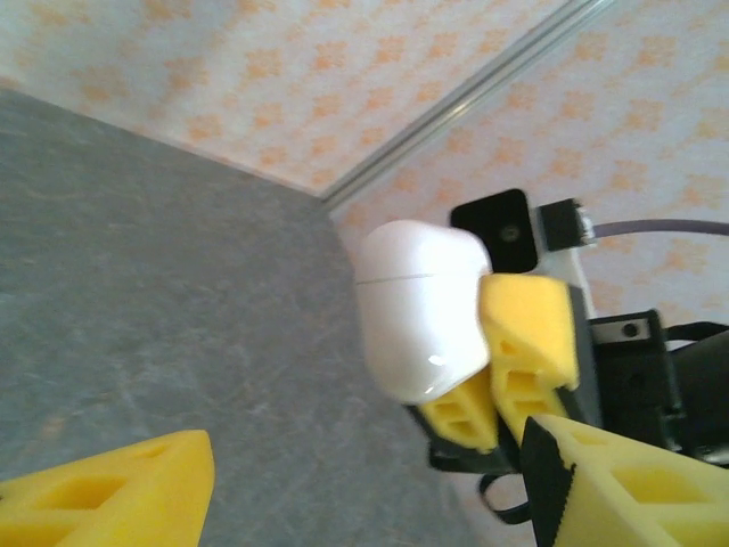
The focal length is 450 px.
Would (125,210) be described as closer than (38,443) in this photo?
No

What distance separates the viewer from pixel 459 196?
807mm

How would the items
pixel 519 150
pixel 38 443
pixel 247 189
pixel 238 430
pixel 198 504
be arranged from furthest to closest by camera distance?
pixel 519 150
pixel 247 189
pixel 238 430
pixel 38 443
pixel 198 504

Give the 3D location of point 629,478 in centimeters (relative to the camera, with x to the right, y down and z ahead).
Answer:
(4.1, 3.1, 6.8)

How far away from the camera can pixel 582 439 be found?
0.251 ft

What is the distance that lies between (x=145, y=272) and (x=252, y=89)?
0.294 metres

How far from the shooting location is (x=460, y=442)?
164 mm

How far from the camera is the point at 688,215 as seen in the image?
637mm

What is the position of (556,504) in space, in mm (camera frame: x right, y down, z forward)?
(34, 39, 76)

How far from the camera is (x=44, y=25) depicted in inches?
16.54

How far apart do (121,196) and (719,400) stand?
1.730 ft

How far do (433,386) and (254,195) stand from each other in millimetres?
640

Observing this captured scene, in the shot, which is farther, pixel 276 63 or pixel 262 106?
pixel 262 106

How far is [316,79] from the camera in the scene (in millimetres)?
631

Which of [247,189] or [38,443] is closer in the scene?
[38,443]

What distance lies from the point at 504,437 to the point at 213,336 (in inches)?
15.43

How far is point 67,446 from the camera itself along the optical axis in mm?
323

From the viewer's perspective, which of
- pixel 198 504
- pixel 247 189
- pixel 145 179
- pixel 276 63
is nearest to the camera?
pixel 198 504

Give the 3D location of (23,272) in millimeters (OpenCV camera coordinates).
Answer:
(-272, -1, 360)

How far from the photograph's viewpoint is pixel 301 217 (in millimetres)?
791

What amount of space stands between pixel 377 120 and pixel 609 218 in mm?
410

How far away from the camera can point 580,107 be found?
71.4 cm

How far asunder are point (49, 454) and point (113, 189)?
0.920ft
